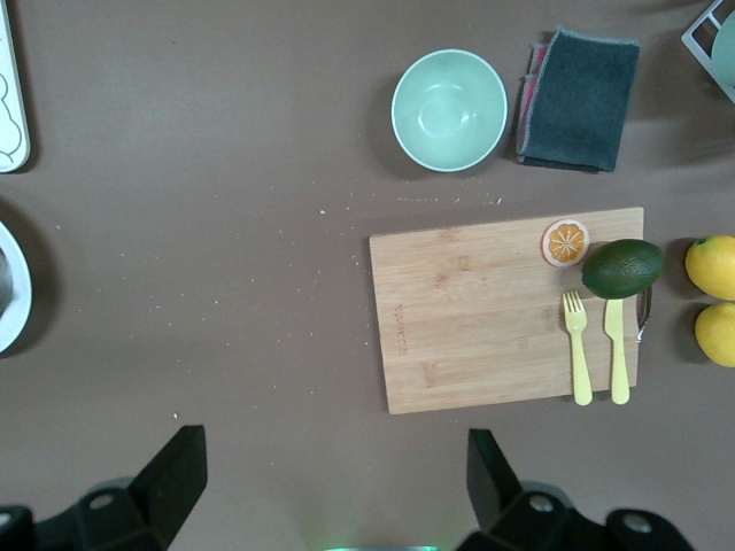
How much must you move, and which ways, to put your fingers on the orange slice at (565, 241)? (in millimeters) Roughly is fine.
right: 246, up: 60 and forward: 370
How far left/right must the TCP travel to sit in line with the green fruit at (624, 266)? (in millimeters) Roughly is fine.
right: 290
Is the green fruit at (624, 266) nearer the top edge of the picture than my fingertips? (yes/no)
Yes
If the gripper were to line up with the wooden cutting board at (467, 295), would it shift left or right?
right
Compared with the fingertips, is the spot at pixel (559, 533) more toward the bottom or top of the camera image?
Bottom
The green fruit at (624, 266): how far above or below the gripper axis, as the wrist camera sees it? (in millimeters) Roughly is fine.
up: 34
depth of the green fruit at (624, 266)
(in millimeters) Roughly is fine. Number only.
481
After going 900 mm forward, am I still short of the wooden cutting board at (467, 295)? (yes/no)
No
